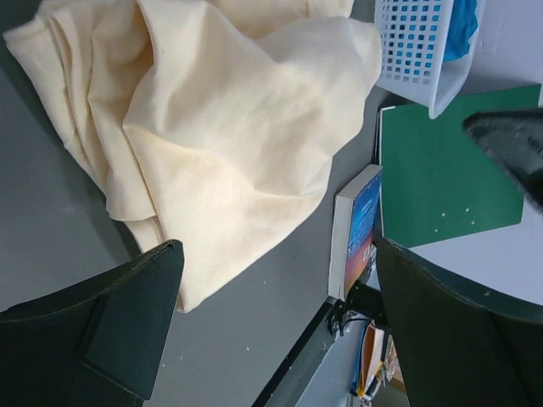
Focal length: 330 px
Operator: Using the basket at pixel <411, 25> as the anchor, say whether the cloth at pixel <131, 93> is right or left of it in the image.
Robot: left
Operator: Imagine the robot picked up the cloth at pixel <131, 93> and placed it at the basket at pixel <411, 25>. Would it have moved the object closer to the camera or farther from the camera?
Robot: farther
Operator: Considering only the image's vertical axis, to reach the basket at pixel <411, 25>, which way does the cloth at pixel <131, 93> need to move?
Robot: up
